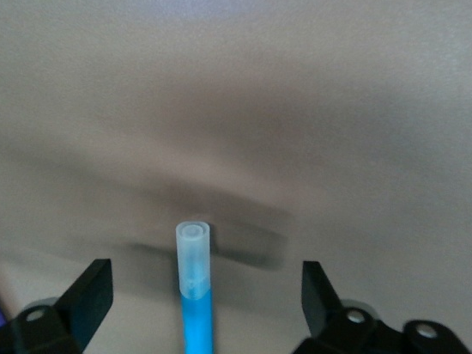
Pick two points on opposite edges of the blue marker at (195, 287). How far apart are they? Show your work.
Physical span ≈ 1.5 cm
Edge pixels: (179, 288), (210, 287)
Span in pixels = √((210 − 179)² + (288 − 287)²) = 31 px
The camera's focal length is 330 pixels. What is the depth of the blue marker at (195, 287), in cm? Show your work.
Distance = focal length × physical span / span in pixels = 330 × 1.5 / 31 = 16.0 cm
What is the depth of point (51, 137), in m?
0.145
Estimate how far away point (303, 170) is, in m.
0.148
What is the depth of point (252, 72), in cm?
13.3
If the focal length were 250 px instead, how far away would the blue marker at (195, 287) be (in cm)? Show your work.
Distance = focal length × physical span / span in pixels = 250 × 1.5 / 31 = 12.1 cm
